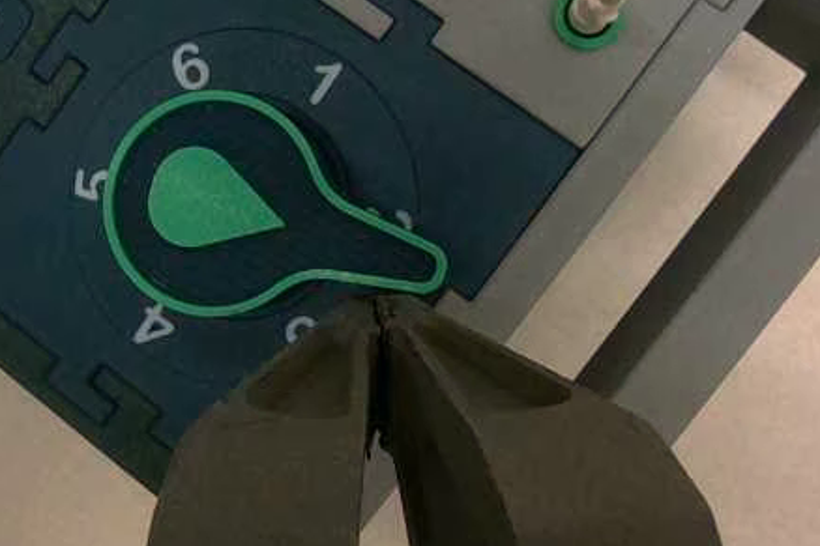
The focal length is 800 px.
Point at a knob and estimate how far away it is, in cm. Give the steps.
Location: (238, 204)
Opposite edges: (258, 98), (281, 295)
Apparent size = √((281 - 258)² + (295 - 98)²) = 198 px
Actual size ≈ 3.7 cm
Depth = focal length · actual size / apparent size = 800 · 3.7 / 198 = 14.9 cm
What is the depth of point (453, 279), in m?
0.157
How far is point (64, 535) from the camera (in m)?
0.262
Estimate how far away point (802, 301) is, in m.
0.230
